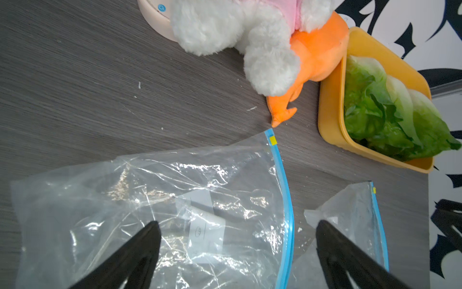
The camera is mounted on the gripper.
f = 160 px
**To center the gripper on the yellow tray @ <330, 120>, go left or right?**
Measured against the claw, the yellow tray @ <330, 120> lies right.

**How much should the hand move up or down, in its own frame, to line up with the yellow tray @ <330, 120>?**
For the arm to point straight at the yellow tray @ <330, 120>, its up/down shift in the gripper frame is 2.5 cm down.

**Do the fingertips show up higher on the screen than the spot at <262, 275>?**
Yes.

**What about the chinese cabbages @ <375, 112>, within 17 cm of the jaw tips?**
no

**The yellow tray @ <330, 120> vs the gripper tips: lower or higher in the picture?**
In the picture, the yellow tray @ <330, 120> appears higher than the gripper tips.

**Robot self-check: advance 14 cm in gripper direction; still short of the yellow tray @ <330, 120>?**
yes

